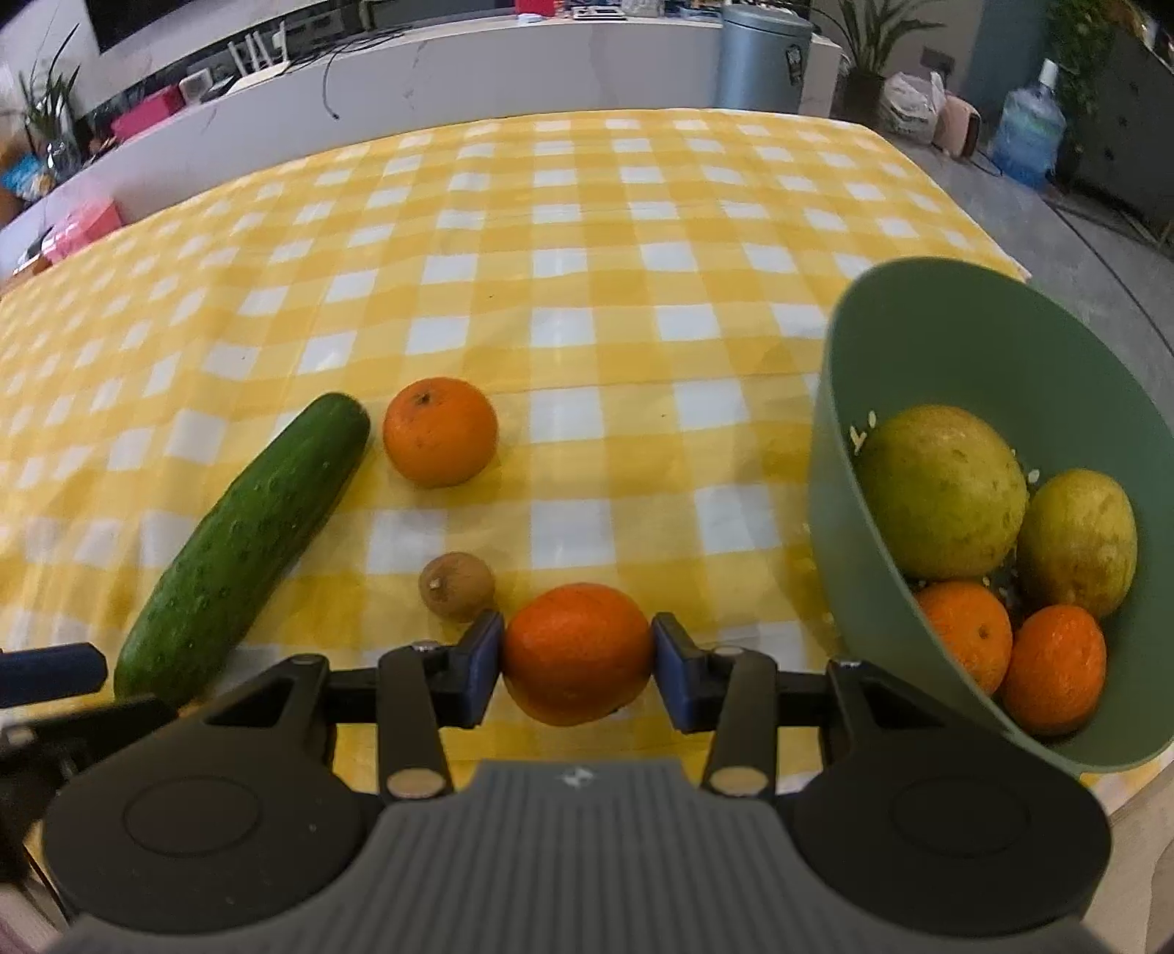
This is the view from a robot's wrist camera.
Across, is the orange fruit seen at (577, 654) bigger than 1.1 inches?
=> Yes.
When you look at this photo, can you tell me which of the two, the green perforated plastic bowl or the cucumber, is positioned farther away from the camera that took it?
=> The green perforated plastic bowl.
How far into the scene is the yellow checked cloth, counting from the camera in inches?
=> 11.0 inches.
